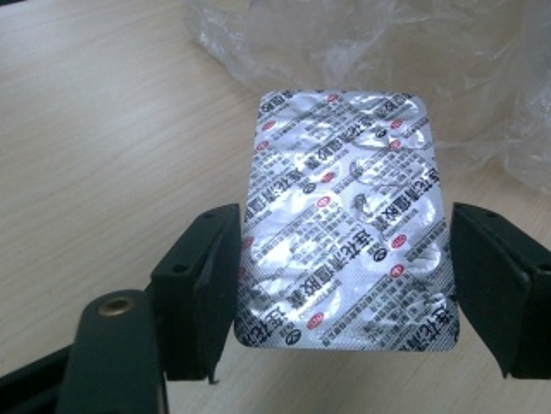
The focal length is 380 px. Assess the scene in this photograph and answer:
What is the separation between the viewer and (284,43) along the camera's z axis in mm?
222

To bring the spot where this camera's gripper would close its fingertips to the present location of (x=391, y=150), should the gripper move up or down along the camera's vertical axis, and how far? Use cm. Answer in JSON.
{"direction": "up", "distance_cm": 2.4}

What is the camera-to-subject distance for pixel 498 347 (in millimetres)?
72

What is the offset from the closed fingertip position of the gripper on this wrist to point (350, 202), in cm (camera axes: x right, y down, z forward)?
(0.0, -0.9, -1.5)

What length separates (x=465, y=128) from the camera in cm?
21.6

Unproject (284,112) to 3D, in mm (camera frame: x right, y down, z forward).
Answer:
(3, -30, 121)

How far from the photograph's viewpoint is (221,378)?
0.513 feet

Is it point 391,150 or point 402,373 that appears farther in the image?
point 402,373

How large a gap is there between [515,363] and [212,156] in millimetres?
200

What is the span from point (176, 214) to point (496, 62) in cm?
18.8

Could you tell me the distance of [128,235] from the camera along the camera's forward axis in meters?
0.200

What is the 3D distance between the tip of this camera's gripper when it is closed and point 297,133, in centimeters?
3.3

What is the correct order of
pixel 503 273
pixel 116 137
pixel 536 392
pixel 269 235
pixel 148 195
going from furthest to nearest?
pixel 116 137
pixel 148 195
pixel 536 392
pixel 269 235
pixel 503 273

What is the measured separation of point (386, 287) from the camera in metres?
0.087

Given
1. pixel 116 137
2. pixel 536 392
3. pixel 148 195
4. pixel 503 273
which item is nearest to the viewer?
pixel 503 273

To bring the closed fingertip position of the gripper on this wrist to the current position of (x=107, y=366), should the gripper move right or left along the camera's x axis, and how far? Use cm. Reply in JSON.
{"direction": "left", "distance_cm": 4.4}

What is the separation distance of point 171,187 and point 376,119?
0.141m

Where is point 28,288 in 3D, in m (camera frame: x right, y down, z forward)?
(-0.113, 0.038, 0.182)

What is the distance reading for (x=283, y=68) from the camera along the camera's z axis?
242mm

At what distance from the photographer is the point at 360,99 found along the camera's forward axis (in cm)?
12.3

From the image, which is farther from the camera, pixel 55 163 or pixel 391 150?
pixel 55 163

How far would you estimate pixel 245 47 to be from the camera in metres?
0.261

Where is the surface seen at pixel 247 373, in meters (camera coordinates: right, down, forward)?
(-0.012, 0.069, 0.157)

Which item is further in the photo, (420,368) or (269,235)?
(420,368)

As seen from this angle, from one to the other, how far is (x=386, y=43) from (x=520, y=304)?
0.150 m

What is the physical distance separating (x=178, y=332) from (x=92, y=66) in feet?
0.945
